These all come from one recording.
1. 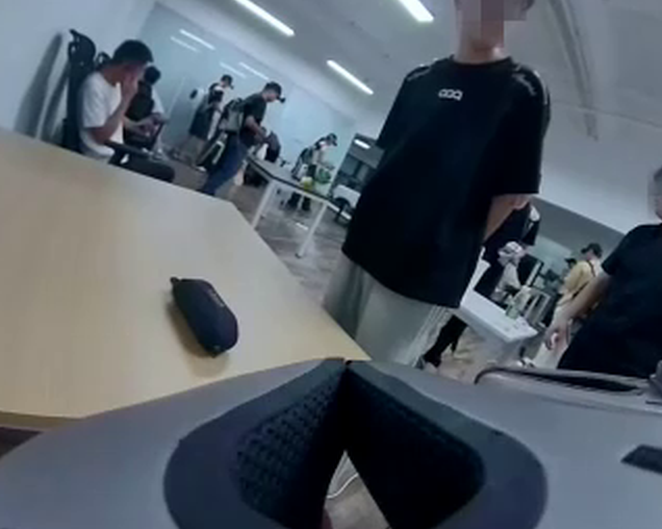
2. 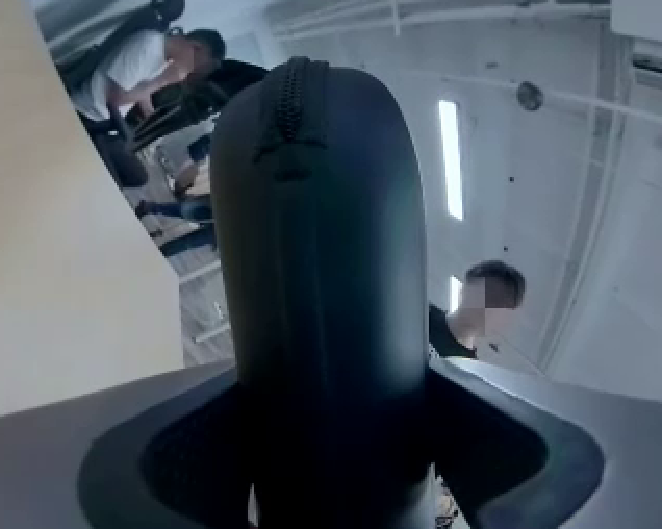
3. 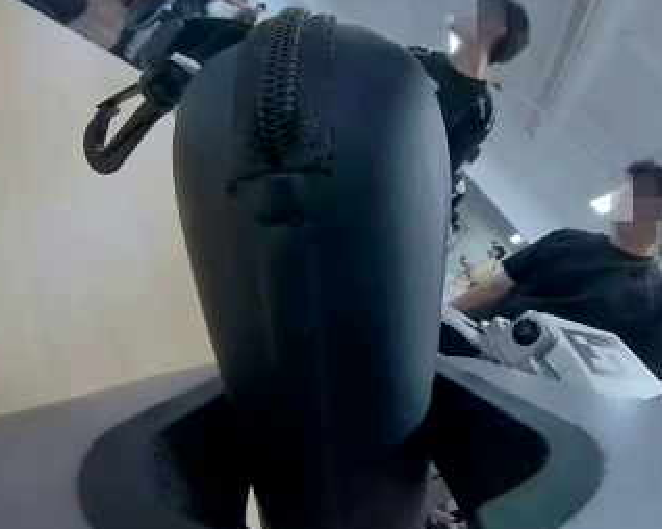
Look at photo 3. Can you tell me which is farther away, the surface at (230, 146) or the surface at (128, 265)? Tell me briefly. Looks like the surface at (128, 265).
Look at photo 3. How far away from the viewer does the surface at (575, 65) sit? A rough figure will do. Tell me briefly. Roughly 90 in.
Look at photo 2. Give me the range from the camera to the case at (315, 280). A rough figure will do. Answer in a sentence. The depth is 3 in.
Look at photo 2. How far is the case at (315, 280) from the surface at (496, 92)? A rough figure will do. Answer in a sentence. That's roughly 133 in.
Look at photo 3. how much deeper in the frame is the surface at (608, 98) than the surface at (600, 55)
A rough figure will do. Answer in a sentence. I'd say 13 in.
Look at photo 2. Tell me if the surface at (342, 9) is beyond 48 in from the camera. Yes.
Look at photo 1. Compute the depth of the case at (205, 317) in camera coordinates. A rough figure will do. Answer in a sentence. It's about 19 in away.
